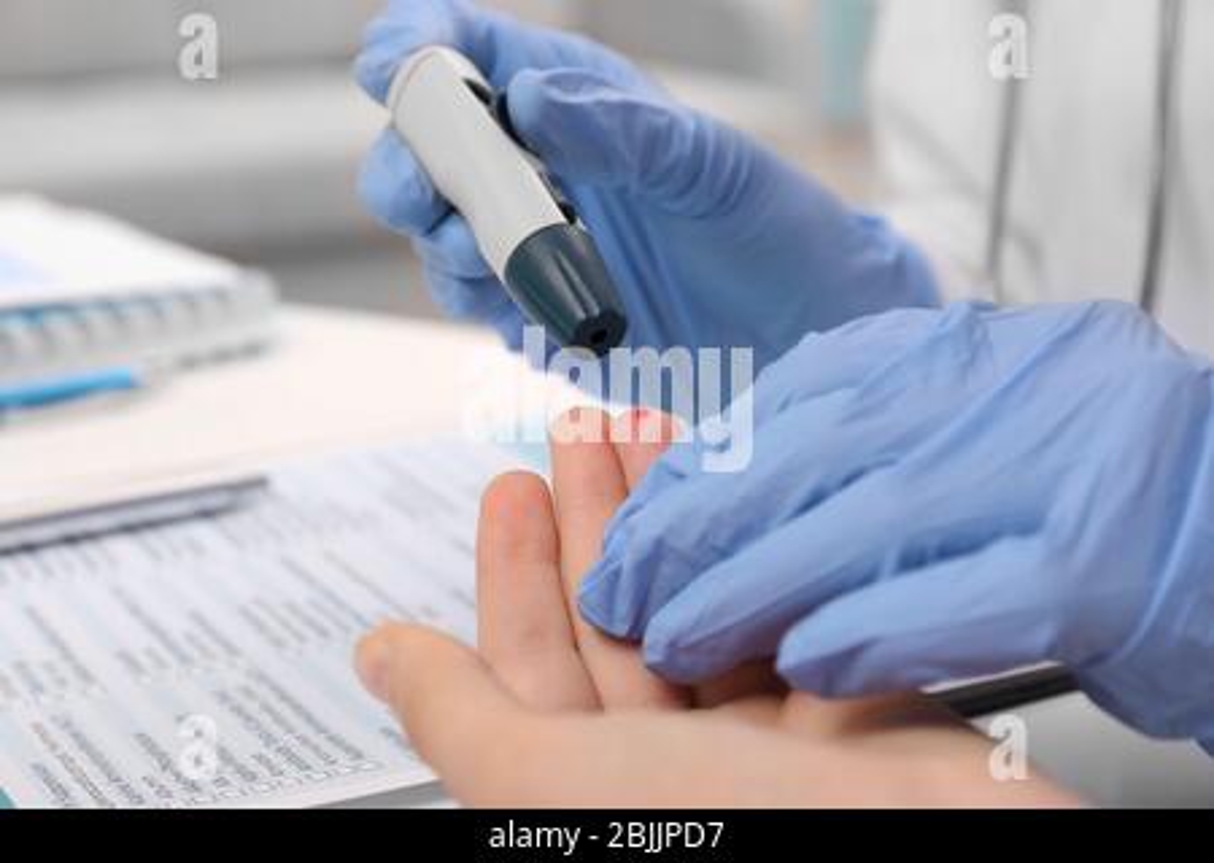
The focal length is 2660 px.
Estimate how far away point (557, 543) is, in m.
0.606
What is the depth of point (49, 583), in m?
0.705
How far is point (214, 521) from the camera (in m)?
0.753
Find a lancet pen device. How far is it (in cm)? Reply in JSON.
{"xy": [505, 200], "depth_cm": 64.0}
